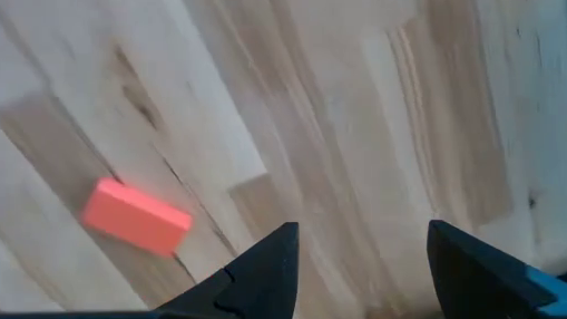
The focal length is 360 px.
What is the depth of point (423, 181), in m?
0.273
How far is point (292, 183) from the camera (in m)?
0.258
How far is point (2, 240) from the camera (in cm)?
24.1
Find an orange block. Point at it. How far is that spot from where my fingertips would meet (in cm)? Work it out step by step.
Where the fingertips would meet: pixel (368, 235), depth: about 10.9 cm
Orange block: pixel (138, 216), depth: about 23.2 cm
Ahead = object depth - fingertip depth = 23.2 - 10.9 = 12.3 cm
Right of the fingertips: about -13.6 cm
Down from the fingertips: about 0.9 cm
Total distance = sqrt(ahead^2 + right^2 + down^2) = sqrt(12.3^2 + (-13.6)^2 + 0.9^2) = 18.4 cm
